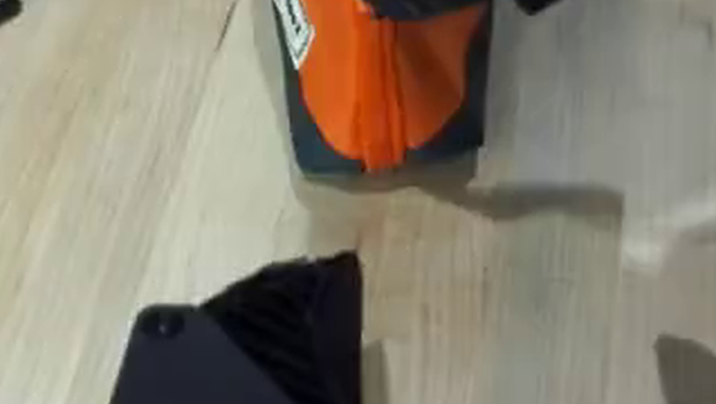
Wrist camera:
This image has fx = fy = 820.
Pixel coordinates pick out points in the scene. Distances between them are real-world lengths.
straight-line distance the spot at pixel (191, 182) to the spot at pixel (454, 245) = 11.4 cm
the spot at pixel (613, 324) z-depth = 29.6 cm
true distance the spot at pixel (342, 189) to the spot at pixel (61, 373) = 13.1 cm
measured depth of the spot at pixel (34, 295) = 33.3 cm
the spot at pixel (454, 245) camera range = 31.8 cm
